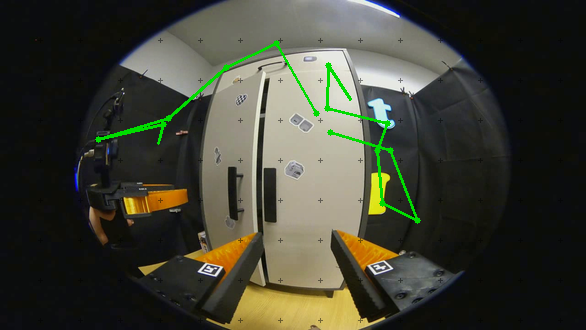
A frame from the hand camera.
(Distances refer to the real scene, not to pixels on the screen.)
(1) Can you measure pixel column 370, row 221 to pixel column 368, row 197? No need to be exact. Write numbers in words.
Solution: seventy-one centimetres
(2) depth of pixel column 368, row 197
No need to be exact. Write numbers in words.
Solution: thirty-two centimetres
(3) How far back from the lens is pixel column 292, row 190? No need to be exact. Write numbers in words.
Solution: thirty-four centimetres
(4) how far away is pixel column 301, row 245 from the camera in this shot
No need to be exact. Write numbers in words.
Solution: thirty-four centimetres
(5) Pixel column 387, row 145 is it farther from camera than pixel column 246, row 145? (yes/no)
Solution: yes
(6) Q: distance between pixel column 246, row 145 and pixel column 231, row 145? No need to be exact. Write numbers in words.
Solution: six centimetres
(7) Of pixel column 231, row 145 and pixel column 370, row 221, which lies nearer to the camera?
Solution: pixel column 231, row 145
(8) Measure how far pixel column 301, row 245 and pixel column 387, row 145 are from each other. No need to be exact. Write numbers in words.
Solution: eighty-nine centimetres
